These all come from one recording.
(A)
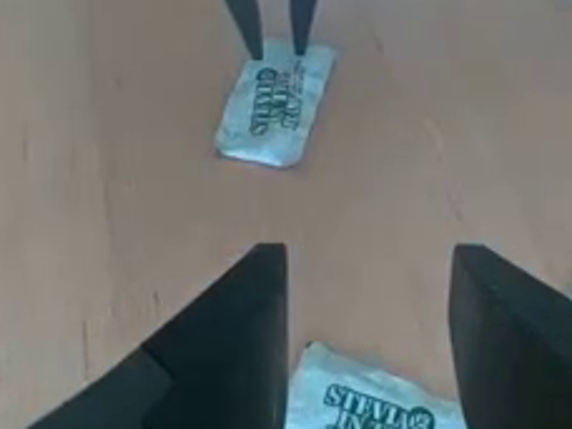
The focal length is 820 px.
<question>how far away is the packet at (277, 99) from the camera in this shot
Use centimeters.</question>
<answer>Approx. 30.8 centimeters.</answer>
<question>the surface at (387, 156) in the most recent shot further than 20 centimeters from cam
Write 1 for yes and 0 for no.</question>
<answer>1</answer>
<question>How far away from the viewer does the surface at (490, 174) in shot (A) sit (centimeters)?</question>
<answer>Approx. 28.7 centimeters.</answer>
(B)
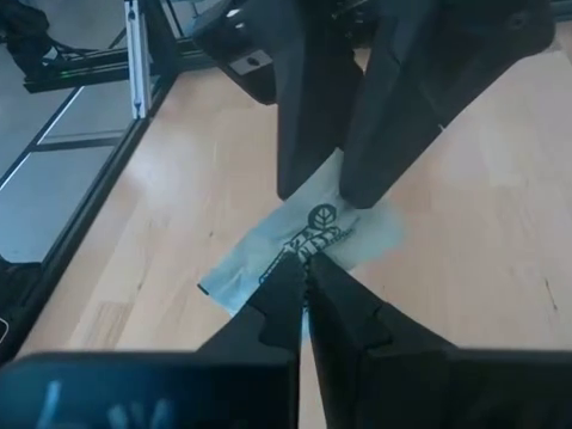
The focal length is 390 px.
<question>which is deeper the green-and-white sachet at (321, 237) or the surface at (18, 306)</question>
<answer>The surface at (18, 306).</answer>
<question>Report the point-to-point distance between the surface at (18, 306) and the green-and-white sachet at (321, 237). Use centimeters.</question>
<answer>Approx. 34.2 centimeters.</answer>
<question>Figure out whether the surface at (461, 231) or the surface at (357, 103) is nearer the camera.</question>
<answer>The surface at (357, 103).</answer>
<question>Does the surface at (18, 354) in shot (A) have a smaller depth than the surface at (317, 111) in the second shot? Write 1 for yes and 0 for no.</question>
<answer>0</answer>
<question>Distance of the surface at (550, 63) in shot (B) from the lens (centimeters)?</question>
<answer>Approx. 40.6 centimeters.</answer>
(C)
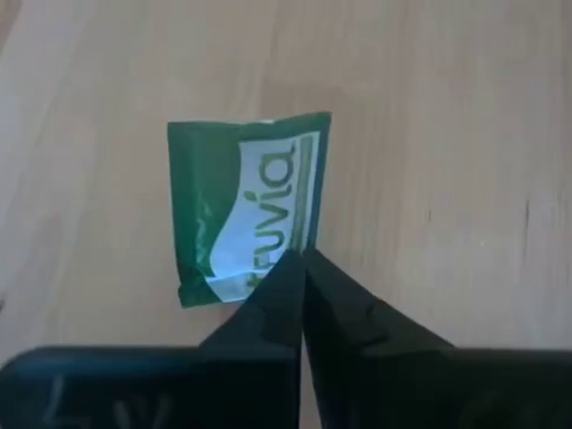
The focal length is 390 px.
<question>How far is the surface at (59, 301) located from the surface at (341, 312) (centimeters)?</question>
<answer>Approx. 8.0 centimeters.</answer>
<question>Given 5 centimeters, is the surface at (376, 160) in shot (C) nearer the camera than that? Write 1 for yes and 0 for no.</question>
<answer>0</answer>
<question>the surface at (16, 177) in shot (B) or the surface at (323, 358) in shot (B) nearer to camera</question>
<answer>The surface at (323, 358) in shot (B).</answer>
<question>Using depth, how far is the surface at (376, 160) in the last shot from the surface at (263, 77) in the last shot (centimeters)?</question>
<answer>Approx. 4.4 centimeters.</answer>
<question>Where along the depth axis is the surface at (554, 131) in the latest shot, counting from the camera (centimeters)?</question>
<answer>Approx. 12.0 centimeters.</answer>
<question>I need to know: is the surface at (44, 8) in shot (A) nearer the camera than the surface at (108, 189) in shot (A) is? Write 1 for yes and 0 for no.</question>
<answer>0</answer>
